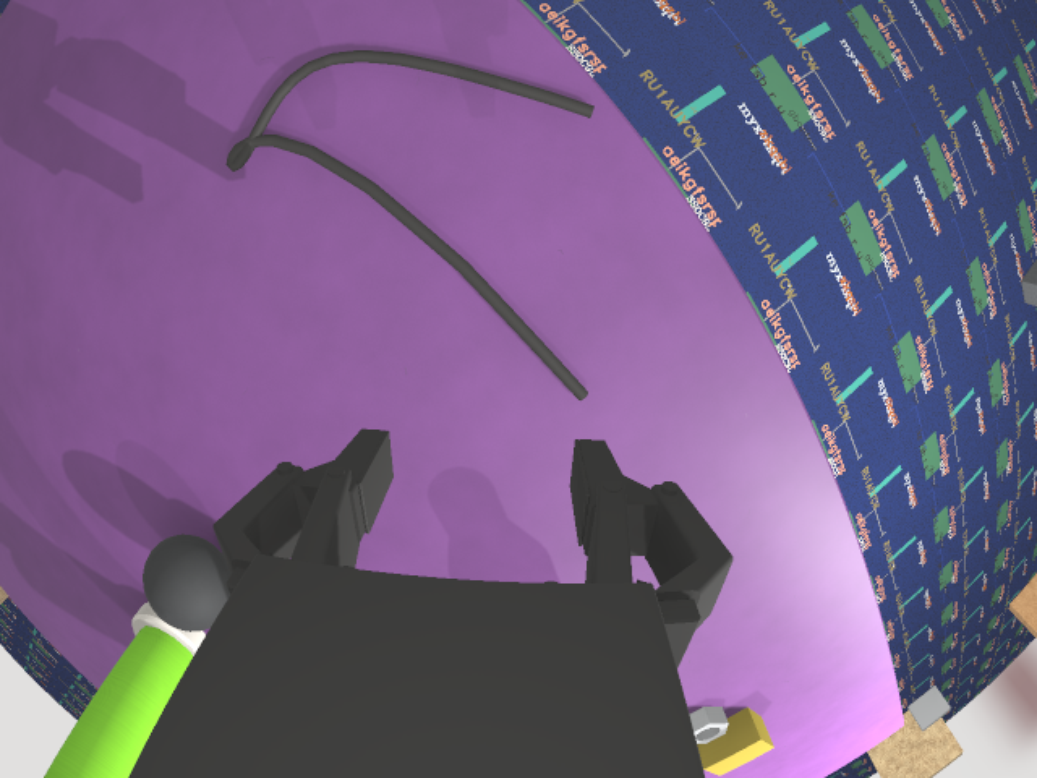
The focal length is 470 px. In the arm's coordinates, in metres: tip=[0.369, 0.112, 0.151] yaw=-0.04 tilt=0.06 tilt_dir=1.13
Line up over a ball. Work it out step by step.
Ball: pixel (187, 582)
Going straight down, the gripper lands at: (492, 371)
Offset right in the image ≈ -0.183 m
Offset up in the image ≈ -0.122 m
Image right, in the arm's axes = (cos(yaw), sin(yaw)) = (cos(-0.04), sin(-0.04)) = (0.999, -0.040)
Image up, in the arm's axes = (-sin(yaw), cos(yaw)) = (0.040, 0.999)
Move = offset right · image right + offset up · image up = -0.183 · (0.999, -0.040) + (-0.122) · (0.040, 0.999) = (-0.188, -0.115) m
Target = tip + move = (0.369, 0.112) + (-0.188, -0.115) = (0.181, -0.003) m
Length of the move = √((-0.188)² + (-0.115)²) = 0.220 m
Already lined up (within 0.02 m)? 0.220 ≥ 0.02, so no
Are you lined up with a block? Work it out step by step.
Block: pixel (736, 743)
Going straight down, the gripper lands at: (492, 371)
Offset right in the image ≈ 0.233 m
Offset up in the image ≈ -0.345 m
Image right, in the arm's axes = (cos(yaw), sin(yaw)) = (cos(-0.04), sin(-0.04)) = (0.999, -0.040)
Image up, in the arm's axes = (-sin(yaw), cos(yaw)) = (0.040, 0.999)
Move = offset right · image right + offset up · image up = 0.233 · (0.999, -0.040) + (-0.345) · (0.040, 0.999) = (0.219, -0.354) m
Target = tip + move = (0.369, 0.112) + (0.219, -0.354) = (0.588, -0.242) m
Length of the move = √(0.219² + (-0.354)²) = 0.416 m
Lined up (within 0.02 m)? 0.416 ≥ 0.02, so no
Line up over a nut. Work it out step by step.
Nut: pixel (708, 720)
Going straight down, the gripper lands at: (492, 371)
Offset right in the image ≈ 0.197 m
Offset up in the image ≈ -0.310 m
Image right, in the arm's axes = (cos(yaw), sin(yaw)) = (cos(-0.04), sin(-0.04)) = (0.999, -0.040)
Image up, in the arm's axes = (-sin(yaw), cos(yaw)) = (0.040, 0.999)
Move = offset right · image right + offset up · image up = 0.197 · (0.999, -0.040) + (-0.310) · (0.040, 0.999) = (0.184, -0.318) m
Target = tip + move = (0.369, 0.112) + (0.184, -0.318) = (0.553, -0.206) m
Length of the move = √(0.184² + (-0.318)²) = 0.367 m
Already lined up (within 0.02 m)? 0.367 ≥ 0.02, so no
